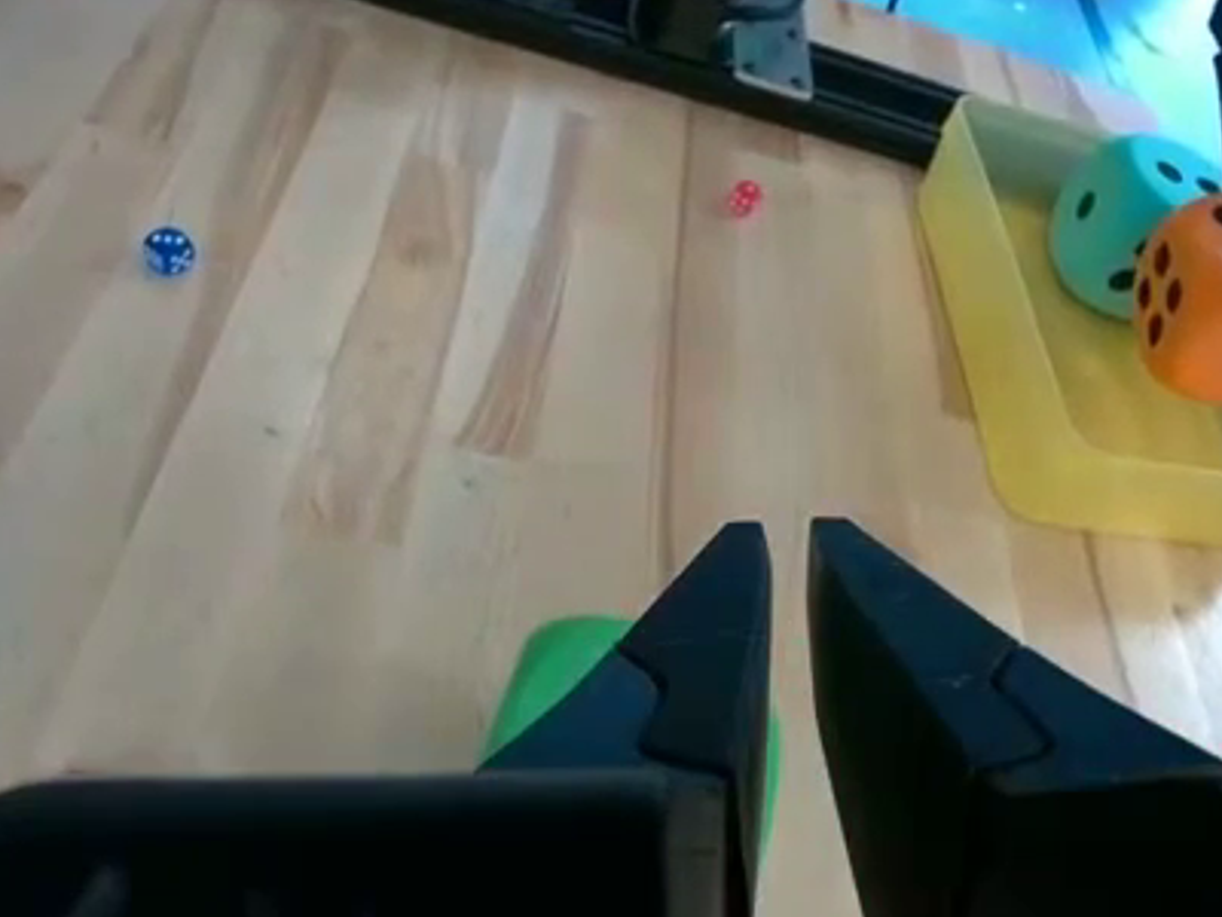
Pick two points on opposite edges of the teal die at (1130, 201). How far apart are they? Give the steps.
Real size ≈ 10.1 cm
Edges: (1070, 290), (1173, 141)
Apparent size = √((1173 - 1070)² + (290 - 141)²) = 181 px
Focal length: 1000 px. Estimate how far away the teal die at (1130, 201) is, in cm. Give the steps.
Distance = focal length × real size / apparent size = 1000 × 10.1 / 181 = 55.8 cm
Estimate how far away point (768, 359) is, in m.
0.484
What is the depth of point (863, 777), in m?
0.087
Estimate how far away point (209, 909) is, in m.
0.034
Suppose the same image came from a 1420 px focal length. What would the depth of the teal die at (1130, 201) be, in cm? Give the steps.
Distance = focal length × real size / apparent size = 1420 × 10.1 / 181 = 79.2 cm
